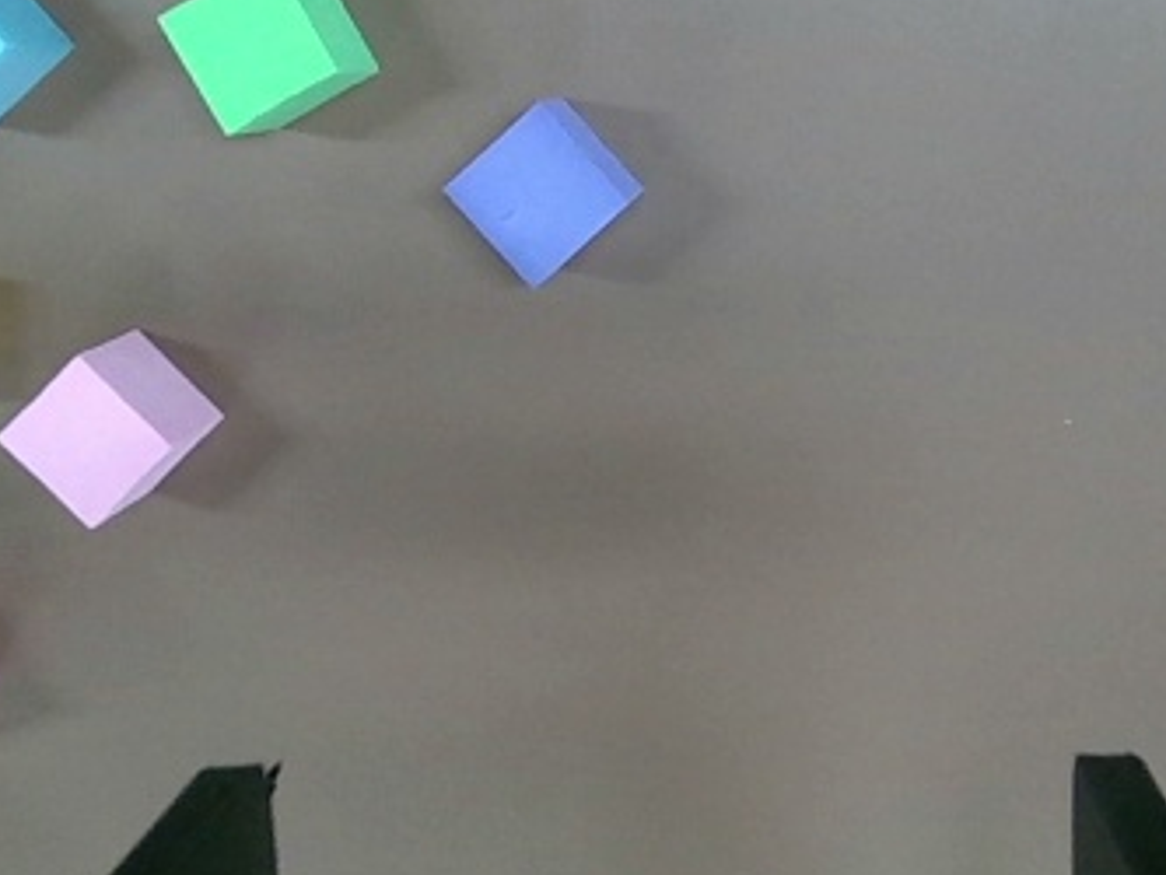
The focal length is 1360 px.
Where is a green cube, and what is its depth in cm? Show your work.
Position in the image: (271, 43)
Edges: (198, 84), (341, 2)
Apparent span = sqrt((341 - 198)^2 + (84 - 2)^2) = 165 px
True span ≈ 7.4 cm
Distance from the camera = focal length * true span / apparent span = 1360 * 7.4 / 165 = 61.0 cm
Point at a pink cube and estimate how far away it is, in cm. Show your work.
Position in the image: (120, 418)
Edges: (48, 489), (171, 365)
Apparent span = sqrt((171 - 48)^2 + (489 - 365)^2) = 175 px
True span ≈ 7.9 cm
Distance from the camera = focal length * true span / apparent span = 1360 * 7.9 / 175 = 61.4 cm
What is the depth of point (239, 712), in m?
0.719
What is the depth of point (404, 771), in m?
0.721
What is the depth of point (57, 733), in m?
0.726
